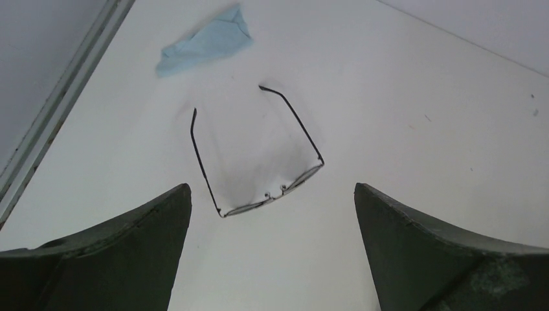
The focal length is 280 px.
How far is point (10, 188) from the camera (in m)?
0.360
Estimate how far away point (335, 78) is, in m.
0.414
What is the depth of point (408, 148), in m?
0.409
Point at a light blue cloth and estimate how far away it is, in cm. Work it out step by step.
Position in the image: (223, 37)
Endpoints: (157, 73), (245, 23)
Apparent size = √((245 − 157)² + (73 − 23)²) = 101 px
True size ≈ 14.7 cm
Distance from the camera = focal length × true size ÷ apparent size = 280 × 14.7 ÷ 101 = 40.8 cm
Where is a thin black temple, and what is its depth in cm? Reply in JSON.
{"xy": [261, 87], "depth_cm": 39.8}
